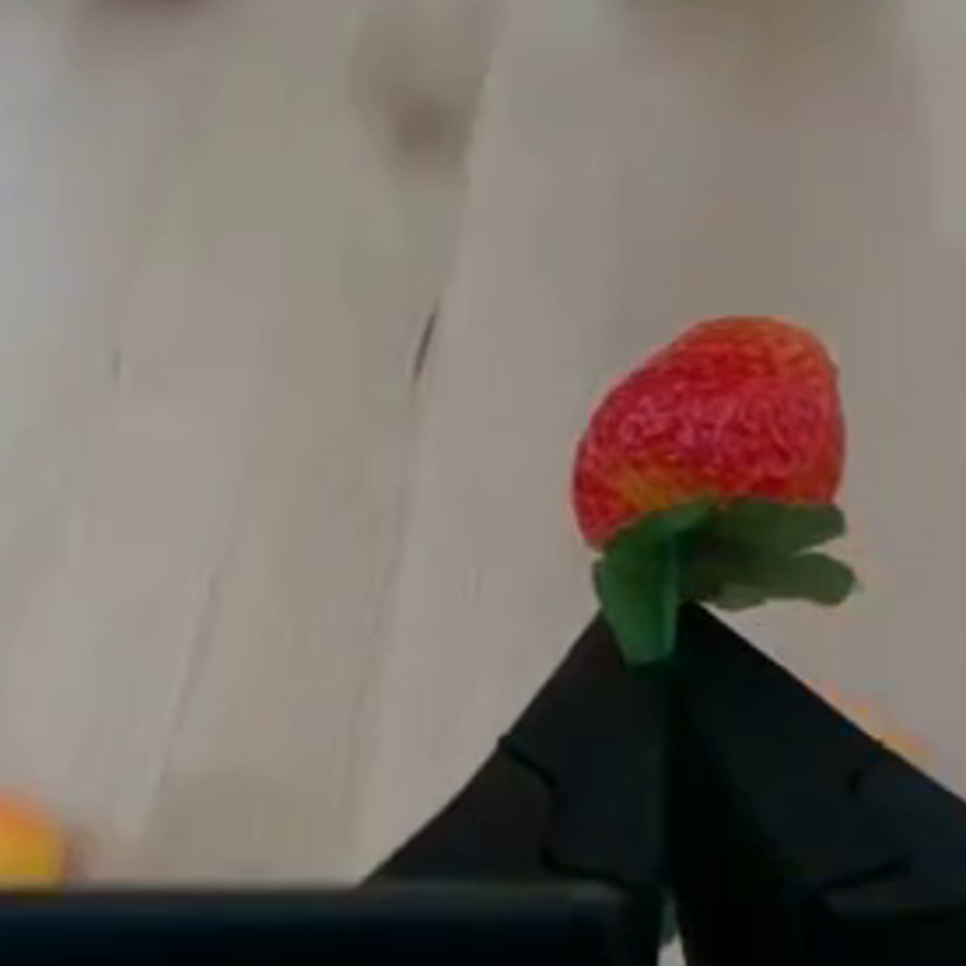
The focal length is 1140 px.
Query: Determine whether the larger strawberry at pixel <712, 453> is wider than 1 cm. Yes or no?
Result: yes
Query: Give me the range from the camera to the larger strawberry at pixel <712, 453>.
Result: 10.3 cm
